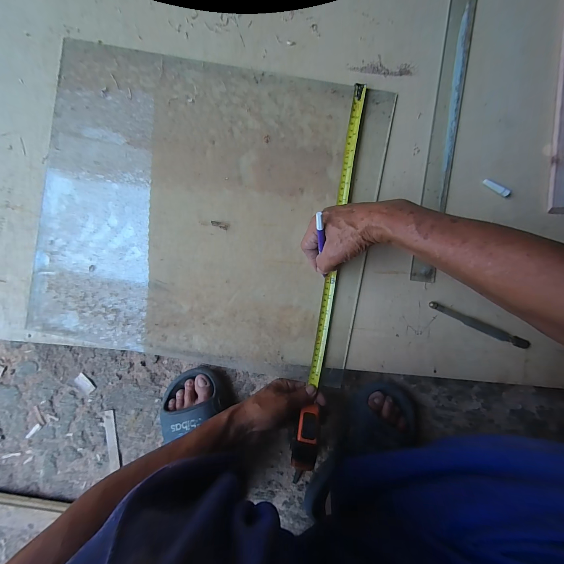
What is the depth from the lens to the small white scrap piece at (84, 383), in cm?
50.3
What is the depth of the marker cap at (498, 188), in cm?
40.1
